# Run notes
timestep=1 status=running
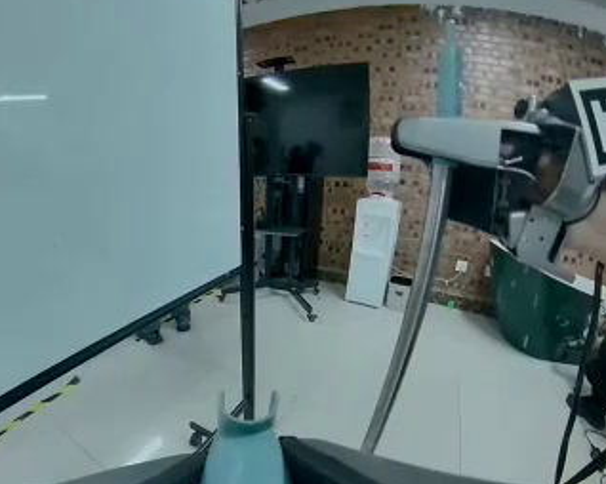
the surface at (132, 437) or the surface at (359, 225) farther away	The surface at (359, 225).
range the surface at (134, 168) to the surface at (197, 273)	0.21 m.
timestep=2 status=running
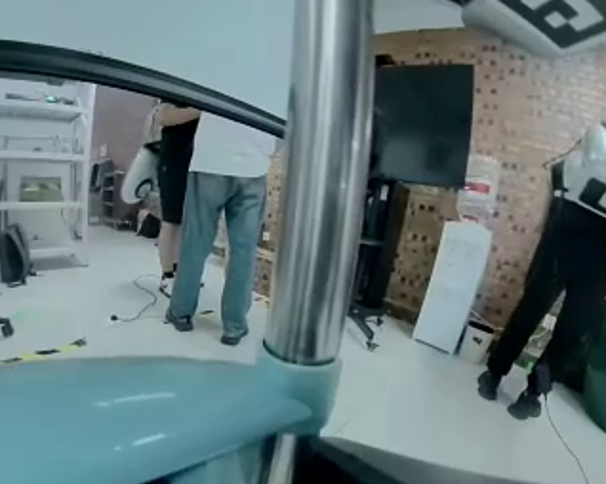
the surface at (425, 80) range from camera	1.60 m.
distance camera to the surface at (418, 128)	1.64 m.
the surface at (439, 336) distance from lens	1.84 m.
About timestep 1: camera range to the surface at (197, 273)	0.48 m.
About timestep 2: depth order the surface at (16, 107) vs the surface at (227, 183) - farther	The surface at (16, 107).
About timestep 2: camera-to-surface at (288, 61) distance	0.35 m.
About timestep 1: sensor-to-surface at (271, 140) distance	1.97 m.
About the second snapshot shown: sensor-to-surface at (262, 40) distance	0.31 m.
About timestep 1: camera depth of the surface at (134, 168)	0.34 m.
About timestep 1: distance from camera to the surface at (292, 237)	2.27 m.
